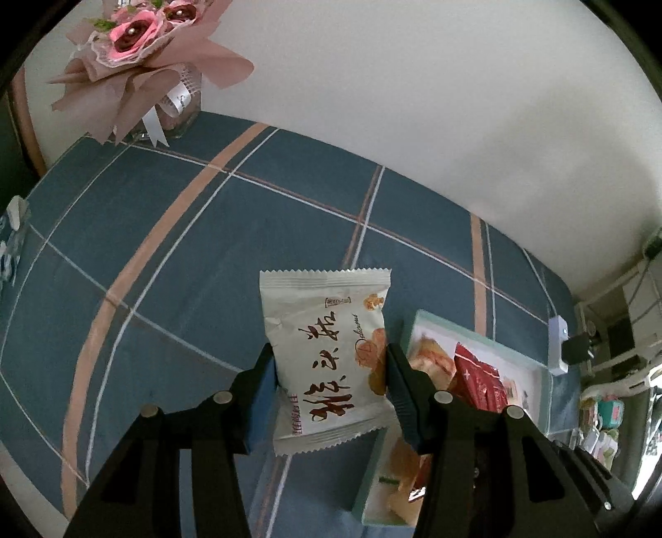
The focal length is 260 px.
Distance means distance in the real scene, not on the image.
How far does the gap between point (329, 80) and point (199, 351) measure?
41.0 cm

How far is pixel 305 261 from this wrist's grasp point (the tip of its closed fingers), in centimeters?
16.8

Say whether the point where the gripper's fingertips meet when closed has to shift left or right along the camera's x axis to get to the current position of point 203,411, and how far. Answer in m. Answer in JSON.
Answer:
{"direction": "left", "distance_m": 0.041}

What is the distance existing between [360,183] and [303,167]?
0.091 metres

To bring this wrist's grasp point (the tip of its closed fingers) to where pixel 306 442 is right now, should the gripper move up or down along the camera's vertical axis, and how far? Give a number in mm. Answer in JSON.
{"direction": "down", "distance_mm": 40}

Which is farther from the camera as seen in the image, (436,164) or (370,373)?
(436,164)

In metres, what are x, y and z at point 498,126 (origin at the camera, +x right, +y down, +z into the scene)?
(0.263, -0.248, 0.273)

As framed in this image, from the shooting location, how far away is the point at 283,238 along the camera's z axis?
29.0 cm

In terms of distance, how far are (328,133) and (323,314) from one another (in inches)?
15.03

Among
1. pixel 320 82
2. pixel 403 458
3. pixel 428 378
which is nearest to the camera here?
pixel 428 378

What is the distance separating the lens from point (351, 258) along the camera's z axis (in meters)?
0.303

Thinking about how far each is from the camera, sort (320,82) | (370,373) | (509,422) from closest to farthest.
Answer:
(509,422) < (370,373) < (320,82)

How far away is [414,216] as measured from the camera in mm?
367

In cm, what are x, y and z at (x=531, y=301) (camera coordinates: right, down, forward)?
(38.7, 3.2, 37.6)

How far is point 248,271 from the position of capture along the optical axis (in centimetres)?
26.3

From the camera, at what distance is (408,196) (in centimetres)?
38.6

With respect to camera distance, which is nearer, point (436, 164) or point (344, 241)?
point (344, 241)

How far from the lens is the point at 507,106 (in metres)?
0.239

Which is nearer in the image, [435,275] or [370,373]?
[370,373]

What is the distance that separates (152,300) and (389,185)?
14.66 inches

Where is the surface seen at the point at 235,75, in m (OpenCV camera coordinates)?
(-0.122, -0.270, 0.228)

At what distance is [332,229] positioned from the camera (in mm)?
315

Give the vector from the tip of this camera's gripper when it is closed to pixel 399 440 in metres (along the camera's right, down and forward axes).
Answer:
(0.070, 0.119, 0.080)

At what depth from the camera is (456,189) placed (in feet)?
1.305

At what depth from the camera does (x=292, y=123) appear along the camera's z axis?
1.240 feet

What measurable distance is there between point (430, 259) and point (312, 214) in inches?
6.83

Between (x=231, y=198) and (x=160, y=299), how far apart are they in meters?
0.155
